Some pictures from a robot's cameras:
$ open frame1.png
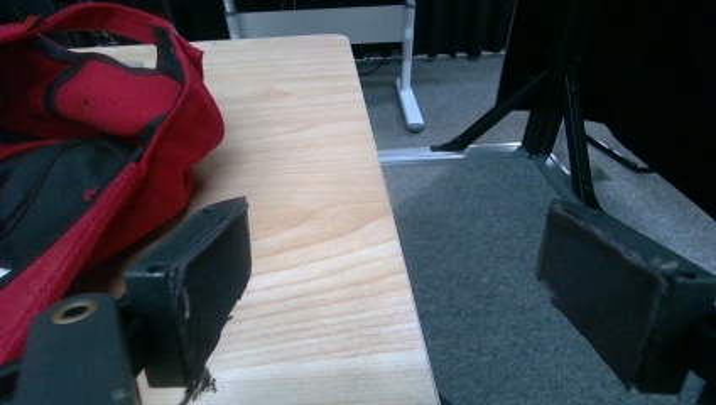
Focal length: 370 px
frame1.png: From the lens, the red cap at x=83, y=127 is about 240 millimeters away.
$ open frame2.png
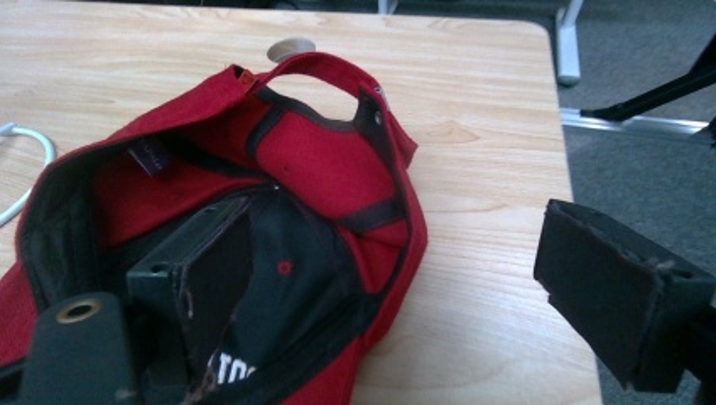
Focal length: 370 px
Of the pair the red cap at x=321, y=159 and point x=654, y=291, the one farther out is the red cap at x=321, y=159.
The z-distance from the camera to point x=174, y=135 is 254 millimeters.
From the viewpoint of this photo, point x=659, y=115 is 1126 millimeters away.
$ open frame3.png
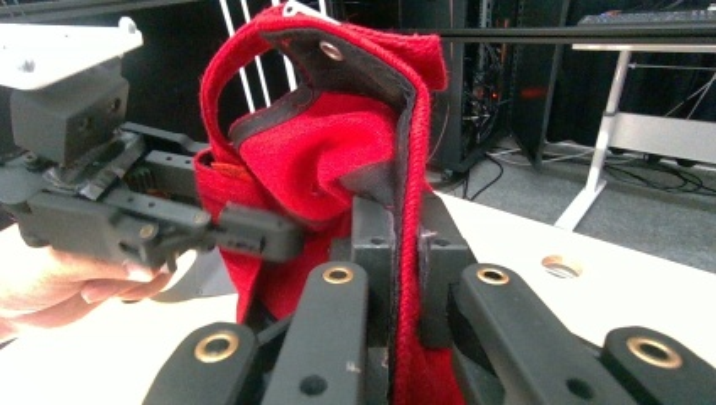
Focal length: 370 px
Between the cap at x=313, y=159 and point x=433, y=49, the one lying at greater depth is the cap at x=313, y=159.
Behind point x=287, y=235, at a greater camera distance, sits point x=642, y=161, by 1700 millimeters.
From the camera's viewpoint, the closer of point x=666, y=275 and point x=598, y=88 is point x=666, y=275.
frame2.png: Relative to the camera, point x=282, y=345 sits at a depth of 190 millimeters.
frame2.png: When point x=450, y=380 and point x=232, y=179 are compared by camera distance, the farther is point x=232, y=179.
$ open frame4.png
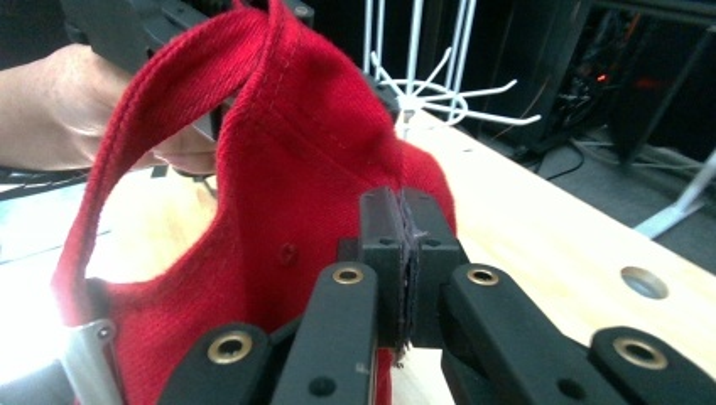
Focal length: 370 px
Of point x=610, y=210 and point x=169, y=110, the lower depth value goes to point x=169, y=110.
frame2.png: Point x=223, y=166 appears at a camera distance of 265 millimeters.
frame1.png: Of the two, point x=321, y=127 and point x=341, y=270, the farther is point x=321, y=127.
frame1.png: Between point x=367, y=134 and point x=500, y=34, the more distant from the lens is point x=500, y=34.
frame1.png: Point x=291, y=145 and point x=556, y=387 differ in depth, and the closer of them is point x=291, y=145.
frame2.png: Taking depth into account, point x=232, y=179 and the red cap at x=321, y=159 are 78 millimeters apart.
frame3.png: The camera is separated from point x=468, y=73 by 1734 millimeters.
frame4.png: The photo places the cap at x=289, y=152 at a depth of 100 millimeters.
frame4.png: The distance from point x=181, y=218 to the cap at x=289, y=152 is 459 millimeters.
